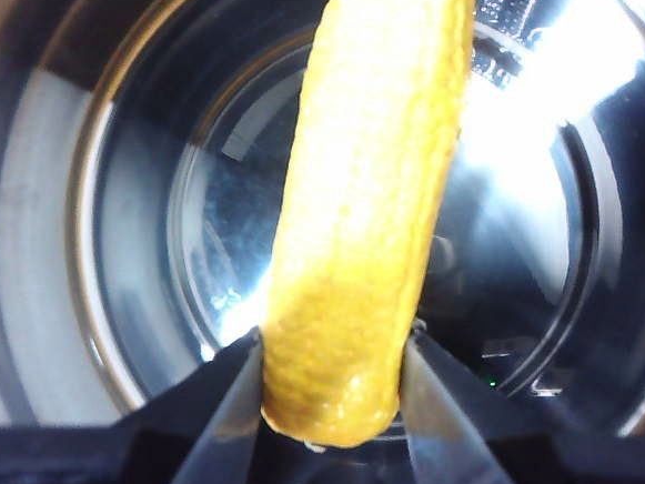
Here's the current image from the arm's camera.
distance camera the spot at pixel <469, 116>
around 0.168 m
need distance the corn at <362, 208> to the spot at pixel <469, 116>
around 0.082 m
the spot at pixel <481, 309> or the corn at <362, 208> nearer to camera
the corn at <362, 208>
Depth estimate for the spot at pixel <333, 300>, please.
around 0.110 m
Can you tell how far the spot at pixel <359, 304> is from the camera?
around 0.110 m
